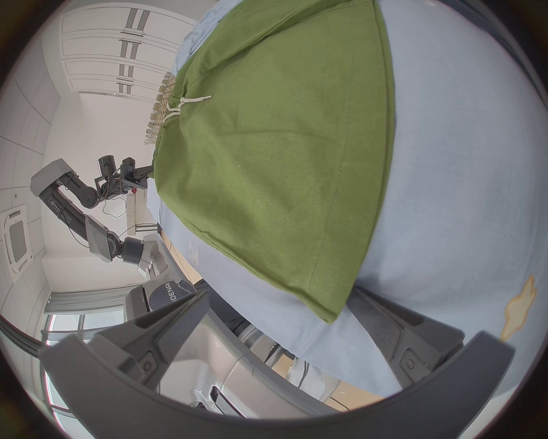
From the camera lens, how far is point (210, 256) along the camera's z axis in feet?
0.56

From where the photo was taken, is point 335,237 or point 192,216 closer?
point 335,237

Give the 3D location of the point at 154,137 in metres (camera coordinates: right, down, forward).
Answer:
(-0.387, -0.268, 0.363)

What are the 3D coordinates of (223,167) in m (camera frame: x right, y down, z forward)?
(-0.048, -0.051, 0.136)

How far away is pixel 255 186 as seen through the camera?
4.29 inches

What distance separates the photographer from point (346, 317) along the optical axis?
0.07 metres

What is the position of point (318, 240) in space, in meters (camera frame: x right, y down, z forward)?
(0.025, 0.012, 0.081)

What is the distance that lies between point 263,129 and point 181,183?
148 mm

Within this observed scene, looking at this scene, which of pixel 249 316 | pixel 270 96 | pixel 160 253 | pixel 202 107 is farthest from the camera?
pixel 160 253

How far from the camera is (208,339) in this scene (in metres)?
0.14

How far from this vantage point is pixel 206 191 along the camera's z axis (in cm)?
15.6

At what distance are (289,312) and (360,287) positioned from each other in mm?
55

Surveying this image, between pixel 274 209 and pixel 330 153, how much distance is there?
5.0 centimetres

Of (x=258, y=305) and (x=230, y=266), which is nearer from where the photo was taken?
(x=258, y=305)

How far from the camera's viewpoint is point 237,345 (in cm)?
13.3

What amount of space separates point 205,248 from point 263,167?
131 millimetres

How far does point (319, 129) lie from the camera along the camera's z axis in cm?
7.8

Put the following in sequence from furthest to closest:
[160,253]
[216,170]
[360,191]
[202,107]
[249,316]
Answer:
[160,253] → [202,107] → [216,170] → [249,316] → [360,191]

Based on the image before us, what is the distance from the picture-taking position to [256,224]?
112 millimetres

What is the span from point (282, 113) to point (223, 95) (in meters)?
0.13

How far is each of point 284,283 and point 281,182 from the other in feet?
0.22

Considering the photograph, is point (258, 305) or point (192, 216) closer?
point (258, 305)

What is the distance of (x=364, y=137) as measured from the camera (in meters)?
0.06
